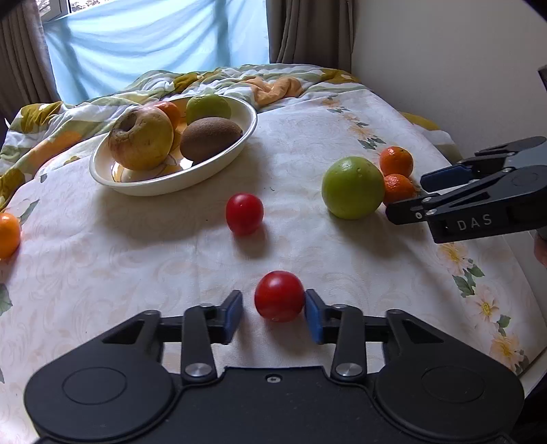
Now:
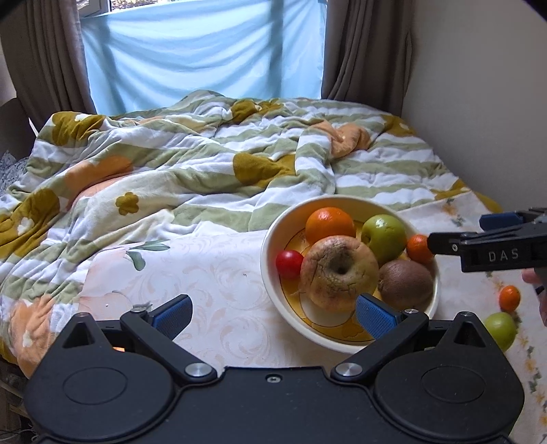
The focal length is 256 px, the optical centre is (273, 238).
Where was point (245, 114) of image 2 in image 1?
[186, 84]
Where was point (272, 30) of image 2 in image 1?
[216, 8]
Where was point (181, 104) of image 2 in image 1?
[132, 85]
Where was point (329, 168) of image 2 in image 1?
hidden
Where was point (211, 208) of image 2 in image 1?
hidden
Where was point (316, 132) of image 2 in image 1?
[242, 85]
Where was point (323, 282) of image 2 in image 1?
[113, 139]
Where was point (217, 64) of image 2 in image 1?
[168, 46]
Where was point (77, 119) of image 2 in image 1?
[41, 108]
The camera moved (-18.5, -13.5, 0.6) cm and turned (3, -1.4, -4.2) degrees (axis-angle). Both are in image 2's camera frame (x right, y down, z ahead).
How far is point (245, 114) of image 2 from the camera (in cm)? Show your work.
Match in image 1: (186, 84)
Lens distortion: too large to triangulate
Depth by eye ≈ 92.1 cm
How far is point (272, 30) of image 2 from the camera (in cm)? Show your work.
Match in image 1: (216, 8)
Lens distortion: too large to triangulate
Depth by eye ≈ 97.1 cm
